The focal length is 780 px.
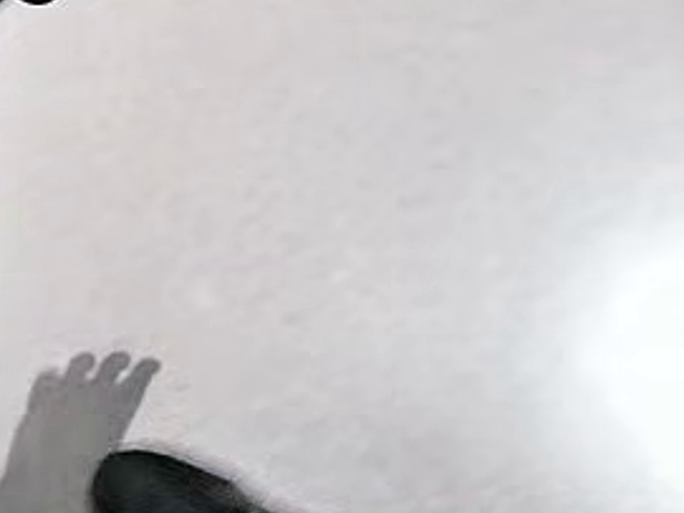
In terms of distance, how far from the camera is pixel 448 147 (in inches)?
22.39

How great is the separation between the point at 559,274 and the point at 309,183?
0.178 meters

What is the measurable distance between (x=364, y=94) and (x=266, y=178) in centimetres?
9.8

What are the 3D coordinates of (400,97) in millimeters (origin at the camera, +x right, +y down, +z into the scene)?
(43, -118, 581)

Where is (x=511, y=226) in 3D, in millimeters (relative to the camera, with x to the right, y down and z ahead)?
(111, -22, 553)

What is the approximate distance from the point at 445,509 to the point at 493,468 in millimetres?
39

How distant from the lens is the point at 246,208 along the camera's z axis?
580 millimetres

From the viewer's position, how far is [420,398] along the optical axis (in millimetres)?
540

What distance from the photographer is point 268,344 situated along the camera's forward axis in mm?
559

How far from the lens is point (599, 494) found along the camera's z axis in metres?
0.518

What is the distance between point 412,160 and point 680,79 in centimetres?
18.4

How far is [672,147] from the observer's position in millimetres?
548

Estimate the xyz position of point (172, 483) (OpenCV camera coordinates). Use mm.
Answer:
(-116, 152, 539)

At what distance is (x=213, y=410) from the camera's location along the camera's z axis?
1.822 feet

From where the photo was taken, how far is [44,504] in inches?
22.00

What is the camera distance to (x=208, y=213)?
58.3 cm

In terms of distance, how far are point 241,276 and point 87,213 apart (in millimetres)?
138

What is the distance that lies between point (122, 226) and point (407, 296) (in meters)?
0.222
